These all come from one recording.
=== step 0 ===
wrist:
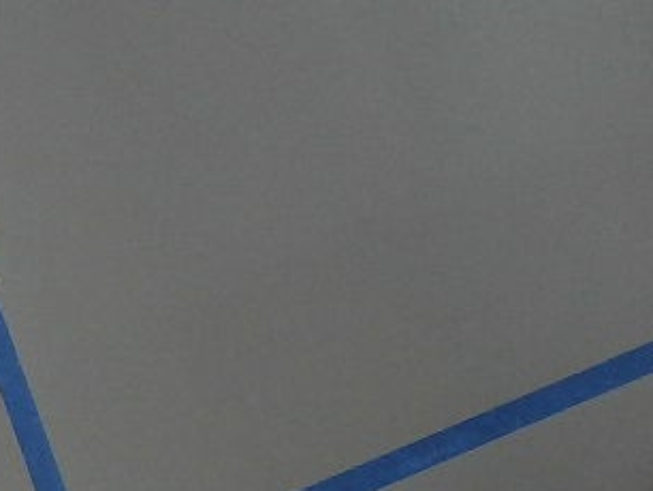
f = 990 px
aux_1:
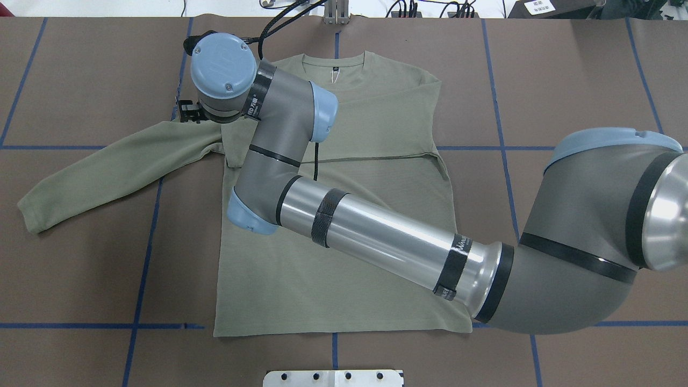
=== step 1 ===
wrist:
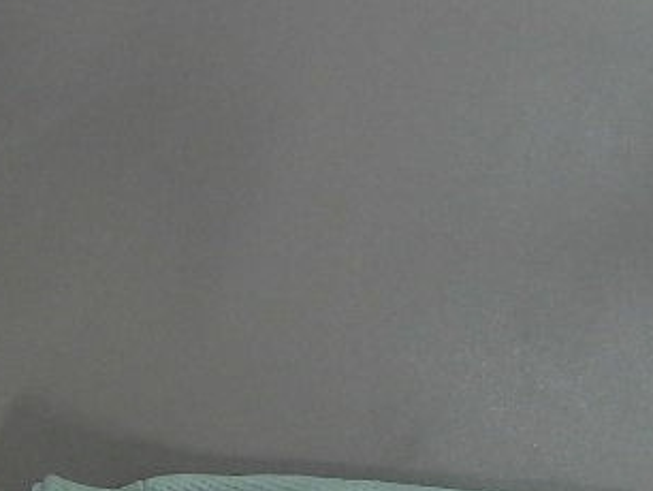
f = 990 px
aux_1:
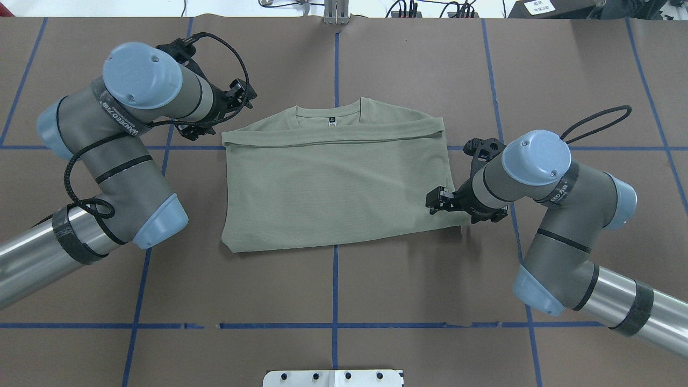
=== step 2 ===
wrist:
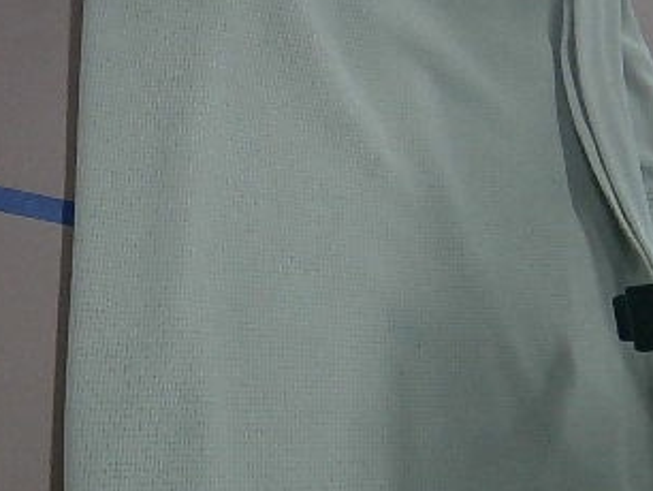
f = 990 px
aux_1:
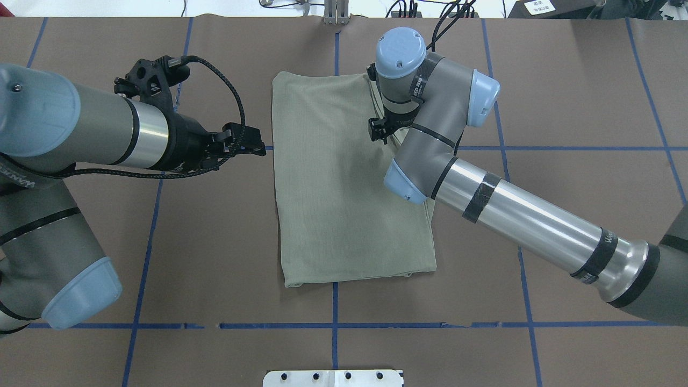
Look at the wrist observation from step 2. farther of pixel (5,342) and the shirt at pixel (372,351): the shirt at pixel (372,351)
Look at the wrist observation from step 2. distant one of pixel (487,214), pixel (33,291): pixel (487,214)
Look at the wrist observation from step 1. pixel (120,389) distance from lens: 11 inches
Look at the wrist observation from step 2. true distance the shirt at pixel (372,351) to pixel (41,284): 6 inches
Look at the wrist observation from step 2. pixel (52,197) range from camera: 15 inches
